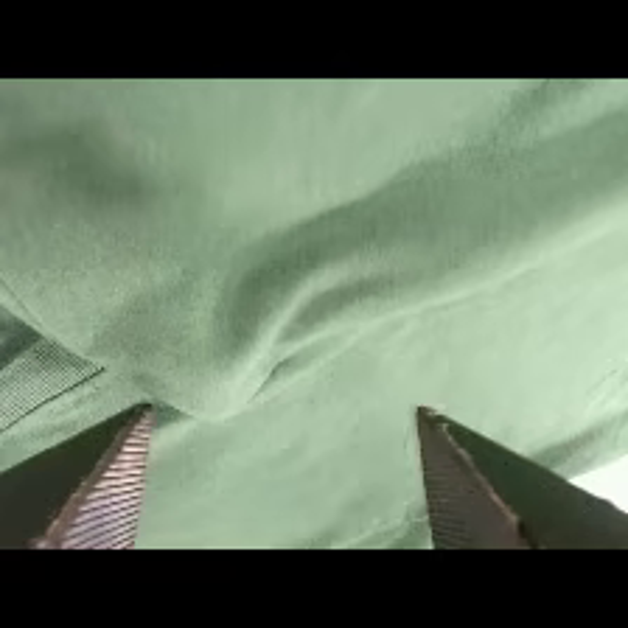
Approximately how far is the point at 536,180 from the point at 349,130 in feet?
0.276

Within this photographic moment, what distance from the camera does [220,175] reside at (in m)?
0.173

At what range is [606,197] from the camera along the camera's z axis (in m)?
0.257

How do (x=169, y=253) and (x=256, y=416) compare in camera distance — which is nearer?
(x=169, y=253)

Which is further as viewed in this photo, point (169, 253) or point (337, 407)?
point (337, 407)

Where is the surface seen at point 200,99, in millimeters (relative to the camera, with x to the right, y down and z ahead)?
(-22, -53, 158)

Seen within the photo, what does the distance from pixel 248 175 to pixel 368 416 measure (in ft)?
0.419

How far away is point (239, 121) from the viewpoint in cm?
16.7

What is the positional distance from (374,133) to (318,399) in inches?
4.04

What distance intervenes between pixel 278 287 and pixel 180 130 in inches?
2.43

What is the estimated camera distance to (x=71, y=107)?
14.6 centimetres

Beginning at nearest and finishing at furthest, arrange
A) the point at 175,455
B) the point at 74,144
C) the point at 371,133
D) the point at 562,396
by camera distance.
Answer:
the point at 74,144
the point at 371,133
the point at 175,455
the point at 562,396

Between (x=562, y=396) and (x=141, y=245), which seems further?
(x=562, y=396)

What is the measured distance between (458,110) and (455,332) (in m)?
0.094

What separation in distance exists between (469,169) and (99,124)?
0.386ft

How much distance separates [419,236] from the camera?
0.222 meters

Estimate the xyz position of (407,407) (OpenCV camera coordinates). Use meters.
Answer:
(0.048, 0.034, 0.280)

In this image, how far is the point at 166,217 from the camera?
173 millimetres

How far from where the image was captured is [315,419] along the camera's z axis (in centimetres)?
25.5

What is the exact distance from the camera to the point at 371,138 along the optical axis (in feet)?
0.618

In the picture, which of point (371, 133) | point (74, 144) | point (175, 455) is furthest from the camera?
point (175, 455)

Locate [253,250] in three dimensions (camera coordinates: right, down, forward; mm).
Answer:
(-11, -21, 193)

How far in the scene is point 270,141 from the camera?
0.174 meters
